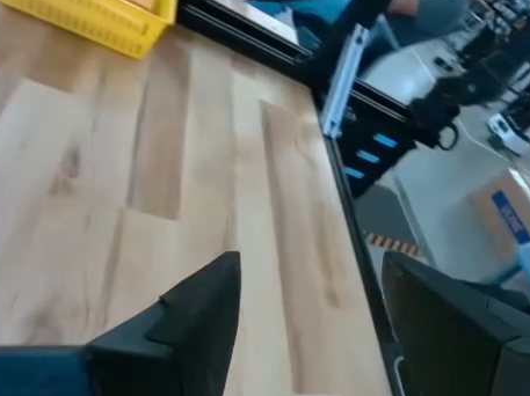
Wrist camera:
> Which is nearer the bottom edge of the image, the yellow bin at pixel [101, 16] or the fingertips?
the fingertips
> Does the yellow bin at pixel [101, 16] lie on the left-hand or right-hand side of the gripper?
left
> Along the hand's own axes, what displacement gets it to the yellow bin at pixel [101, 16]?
177mm left; 101mm up; 279mm forward
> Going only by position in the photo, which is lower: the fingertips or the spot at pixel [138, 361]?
the spot at pixel [138, 361]
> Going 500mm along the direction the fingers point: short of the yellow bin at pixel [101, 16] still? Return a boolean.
false
